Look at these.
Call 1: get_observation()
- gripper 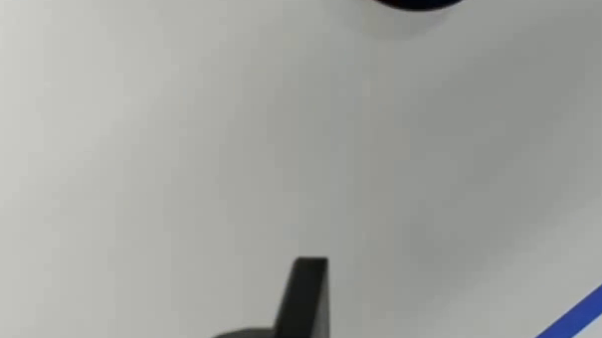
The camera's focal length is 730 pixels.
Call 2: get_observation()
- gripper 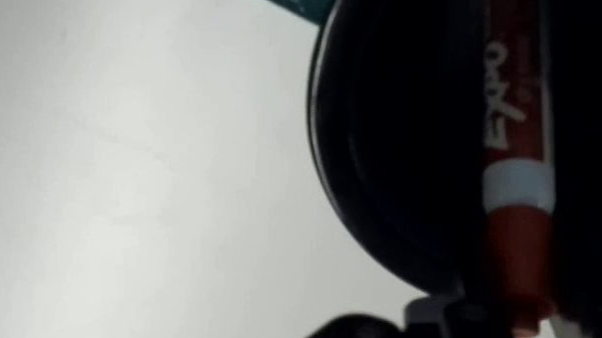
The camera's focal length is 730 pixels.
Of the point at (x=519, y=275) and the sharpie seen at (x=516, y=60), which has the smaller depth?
point at (x=519, y=275)

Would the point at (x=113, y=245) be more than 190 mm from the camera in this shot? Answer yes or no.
Yes

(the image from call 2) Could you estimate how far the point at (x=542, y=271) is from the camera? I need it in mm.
152

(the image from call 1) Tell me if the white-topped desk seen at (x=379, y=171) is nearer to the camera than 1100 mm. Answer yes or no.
Yes

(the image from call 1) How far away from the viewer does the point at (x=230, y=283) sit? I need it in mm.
502

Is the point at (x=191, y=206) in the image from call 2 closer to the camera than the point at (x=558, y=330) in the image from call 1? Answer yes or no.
Yes

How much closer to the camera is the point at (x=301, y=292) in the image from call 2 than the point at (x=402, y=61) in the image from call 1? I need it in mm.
204

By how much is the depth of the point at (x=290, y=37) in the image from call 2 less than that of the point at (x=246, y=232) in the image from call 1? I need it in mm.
248

